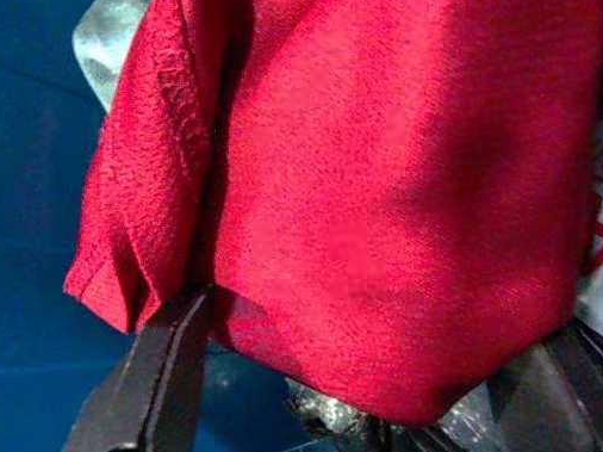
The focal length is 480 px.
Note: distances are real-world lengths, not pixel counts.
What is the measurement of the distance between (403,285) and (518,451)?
37mm

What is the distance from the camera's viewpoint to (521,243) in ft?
0.26

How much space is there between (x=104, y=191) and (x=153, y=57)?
0.03m

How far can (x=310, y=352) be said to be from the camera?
0.291ft

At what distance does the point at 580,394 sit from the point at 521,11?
5.6cm

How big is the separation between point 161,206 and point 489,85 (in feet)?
0.19

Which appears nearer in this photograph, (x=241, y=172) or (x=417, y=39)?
(x=417, y=39)

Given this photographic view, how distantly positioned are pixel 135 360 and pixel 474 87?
67 mm

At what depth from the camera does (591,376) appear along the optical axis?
74 millimetres

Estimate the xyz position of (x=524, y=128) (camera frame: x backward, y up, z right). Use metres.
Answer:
(-0.073, 0.015, 0.033)

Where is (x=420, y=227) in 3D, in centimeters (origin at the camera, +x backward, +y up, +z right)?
(-7.4, 0.0, 1.8)

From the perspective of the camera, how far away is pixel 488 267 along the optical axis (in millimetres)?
77

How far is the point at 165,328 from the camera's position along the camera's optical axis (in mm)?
86

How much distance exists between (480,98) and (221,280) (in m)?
0.06

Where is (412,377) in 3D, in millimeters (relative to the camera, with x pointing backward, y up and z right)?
(-81, -25, 19)

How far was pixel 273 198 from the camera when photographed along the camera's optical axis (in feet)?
0.30

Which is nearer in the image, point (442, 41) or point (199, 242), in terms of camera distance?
point (442, 41)

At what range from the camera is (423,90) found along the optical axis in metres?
0.07

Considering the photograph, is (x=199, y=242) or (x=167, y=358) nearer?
(x=167, y=358)

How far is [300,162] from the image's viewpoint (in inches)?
3.43

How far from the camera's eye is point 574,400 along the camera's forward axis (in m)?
0.07
